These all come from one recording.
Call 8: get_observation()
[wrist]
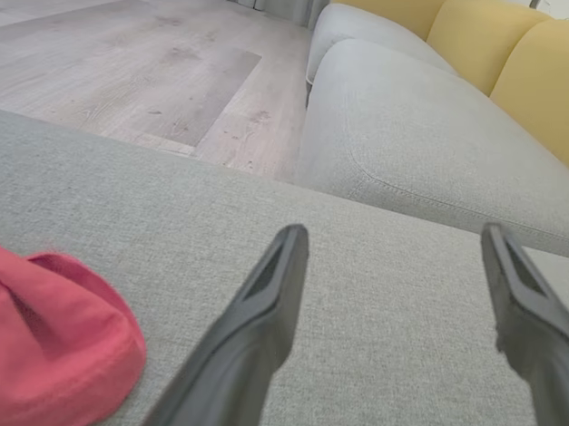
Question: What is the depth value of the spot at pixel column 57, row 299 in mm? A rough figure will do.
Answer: 185 mm

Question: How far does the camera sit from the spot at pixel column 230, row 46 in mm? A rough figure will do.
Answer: 2204 mm

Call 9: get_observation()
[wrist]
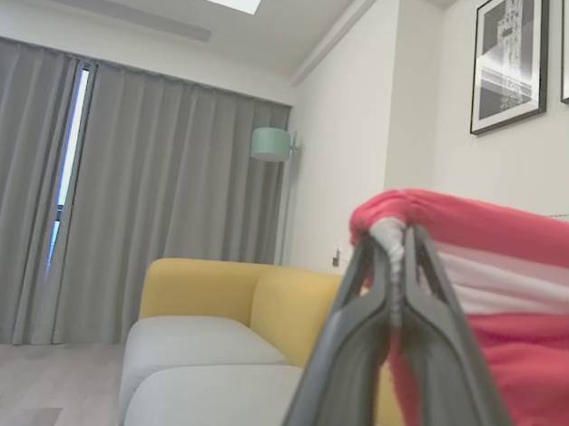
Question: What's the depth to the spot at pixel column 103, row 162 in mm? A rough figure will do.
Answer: 3553 mm

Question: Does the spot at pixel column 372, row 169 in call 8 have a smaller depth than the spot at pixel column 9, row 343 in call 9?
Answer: yes

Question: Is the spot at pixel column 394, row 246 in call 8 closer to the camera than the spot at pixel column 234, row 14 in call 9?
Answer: yes

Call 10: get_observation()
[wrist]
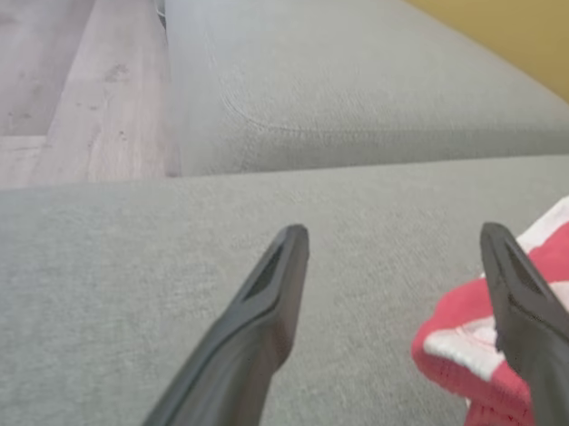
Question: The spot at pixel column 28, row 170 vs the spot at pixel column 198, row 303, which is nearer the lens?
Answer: the spot at pixel column 198, row 303

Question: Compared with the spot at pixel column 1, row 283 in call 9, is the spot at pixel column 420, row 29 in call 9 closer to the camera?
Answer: yes

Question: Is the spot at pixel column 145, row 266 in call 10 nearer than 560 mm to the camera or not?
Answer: yes

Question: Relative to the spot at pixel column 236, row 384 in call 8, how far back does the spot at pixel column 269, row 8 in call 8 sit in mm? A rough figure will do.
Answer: 3284 mm

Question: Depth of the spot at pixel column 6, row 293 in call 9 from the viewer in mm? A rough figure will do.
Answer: 3300 mm

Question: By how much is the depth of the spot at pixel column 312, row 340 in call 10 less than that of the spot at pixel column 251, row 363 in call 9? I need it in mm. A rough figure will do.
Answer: 1406 mm

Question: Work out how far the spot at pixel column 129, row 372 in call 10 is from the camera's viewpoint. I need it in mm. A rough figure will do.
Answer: 180 mm

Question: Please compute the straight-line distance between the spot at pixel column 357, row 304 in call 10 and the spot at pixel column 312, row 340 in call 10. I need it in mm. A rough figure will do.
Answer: 29 mm

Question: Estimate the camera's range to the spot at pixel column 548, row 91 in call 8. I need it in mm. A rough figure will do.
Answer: 1125 mm

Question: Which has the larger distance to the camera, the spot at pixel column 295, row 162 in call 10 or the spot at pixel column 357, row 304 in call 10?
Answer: the spot at pixel column 295, row 162 in call 10

